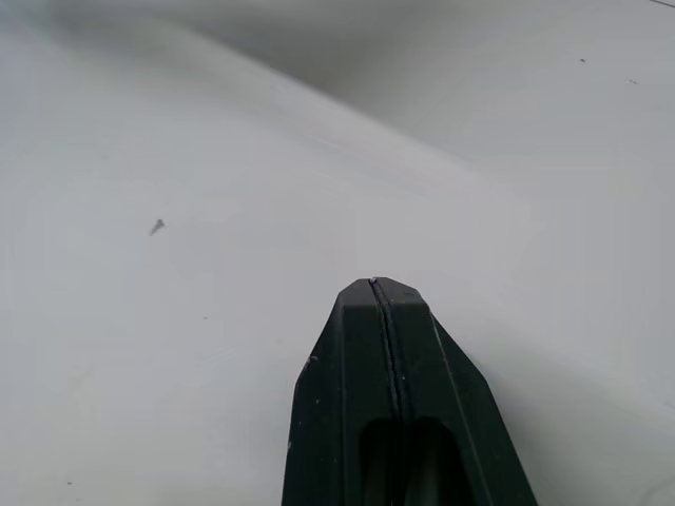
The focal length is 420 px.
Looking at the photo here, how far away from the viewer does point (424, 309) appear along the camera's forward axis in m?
0.073

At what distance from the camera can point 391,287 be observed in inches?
3.26

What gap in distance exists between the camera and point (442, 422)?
0.057m

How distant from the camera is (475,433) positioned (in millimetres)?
57

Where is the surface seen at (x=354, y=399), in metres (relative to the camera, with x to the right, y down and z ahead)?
(0.003, 0.021, 0.060)

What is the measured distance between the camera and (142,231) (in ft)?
0.437

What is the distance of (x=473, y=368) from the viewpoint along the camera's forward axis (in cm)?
6.7

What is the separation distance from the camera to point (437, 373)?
0.207 feet

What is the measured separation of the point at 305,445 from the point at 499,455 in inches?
1.04

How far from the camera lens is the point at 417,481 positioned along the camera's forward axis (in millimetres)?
61

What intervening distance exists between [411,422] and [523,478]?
0.052 ft

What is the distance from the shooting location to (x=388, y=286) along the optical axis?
0.083m

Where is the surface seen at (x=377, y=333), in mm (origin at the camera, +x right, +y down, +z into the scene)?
(7, 13, 69)

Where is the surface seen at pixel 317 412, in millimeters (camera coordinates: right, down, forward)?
(-2, 24, 61)
